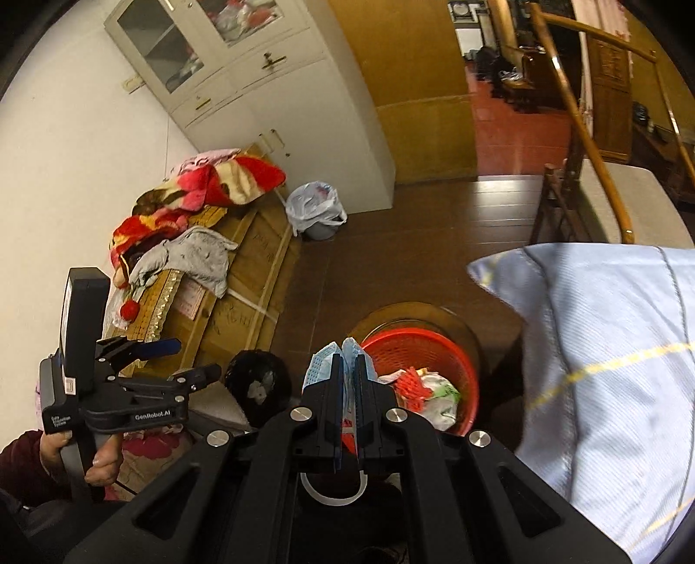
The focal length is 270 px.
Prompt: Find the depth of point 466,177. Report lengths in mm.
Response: 1362 mm

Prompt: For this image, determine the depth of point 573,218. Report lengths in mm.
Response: 521 mm

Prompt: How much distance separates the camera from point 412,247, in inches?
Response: 46.8 in

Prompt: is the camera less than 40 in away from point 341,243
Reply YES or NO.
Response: NO

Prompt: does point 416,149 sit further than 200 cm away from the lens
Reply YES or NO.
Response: NO

